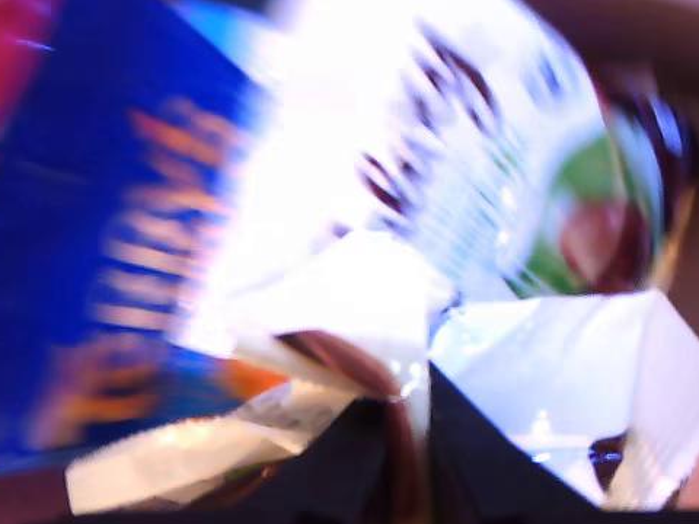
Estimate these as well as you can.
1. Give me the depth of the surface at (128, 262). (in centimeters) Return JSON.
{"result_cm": 15.3}
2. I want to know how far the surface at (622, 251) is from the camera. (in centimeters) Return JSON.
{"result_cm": 17.6}
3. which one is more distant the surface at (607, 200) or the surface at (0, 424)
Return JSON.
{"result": "surface at (607, 200)"}
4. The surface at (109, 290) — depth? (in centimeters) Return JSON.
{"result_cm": 15.2}
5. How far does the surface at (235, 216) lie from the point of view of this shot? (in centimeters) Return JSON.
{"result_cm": 15.9}
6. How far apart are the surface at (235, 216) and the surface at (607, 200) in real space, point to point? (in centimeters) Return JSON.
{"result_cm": 9.6}
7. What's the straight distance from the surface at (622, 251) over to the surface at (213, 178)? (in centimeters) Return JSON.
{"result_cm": 11.0}
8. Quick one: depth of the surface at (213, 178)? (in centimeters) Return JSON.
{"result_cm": 15.9}
